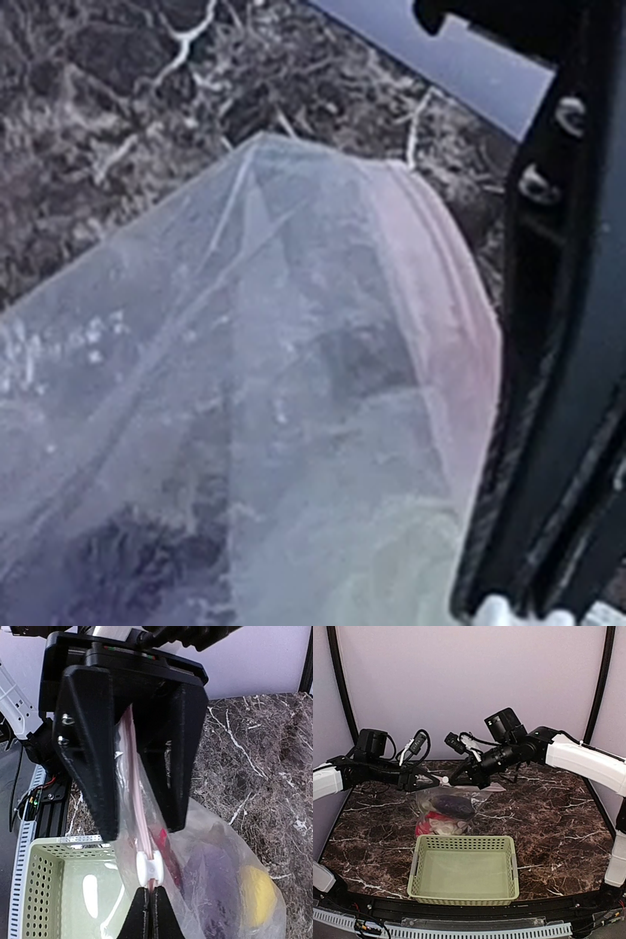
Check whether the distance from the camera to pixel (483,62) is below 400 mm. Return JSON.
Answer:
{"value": false}
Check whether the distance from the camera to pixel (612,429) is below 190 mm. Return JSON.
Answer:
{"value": true}
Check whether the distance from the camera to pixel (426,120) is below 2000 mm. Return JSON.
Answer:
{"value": true}
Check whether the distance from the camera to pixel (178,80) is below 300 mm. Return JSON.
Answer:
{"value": false}
